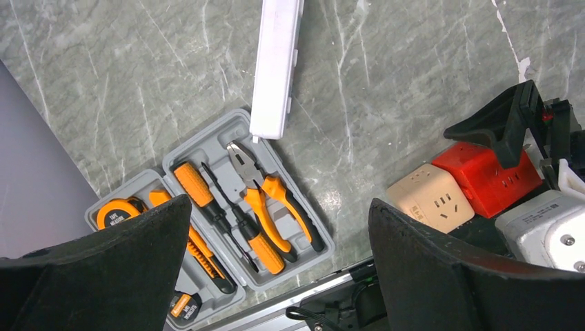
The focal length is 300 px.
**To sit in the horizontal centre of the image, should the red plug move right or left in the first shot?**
Left

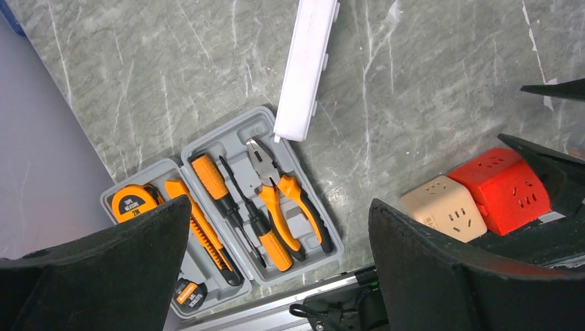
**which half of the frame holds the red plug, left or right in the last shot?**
Right

